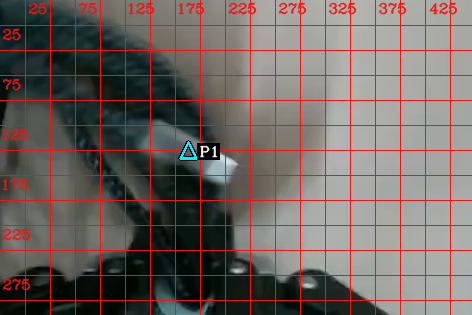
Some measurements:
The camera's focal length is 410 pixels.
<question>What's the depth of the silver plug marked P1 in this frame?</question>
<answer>Approximately 119 mm</answer>
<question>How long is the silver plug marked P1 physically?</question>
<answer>Approximately 28 mm</answer>
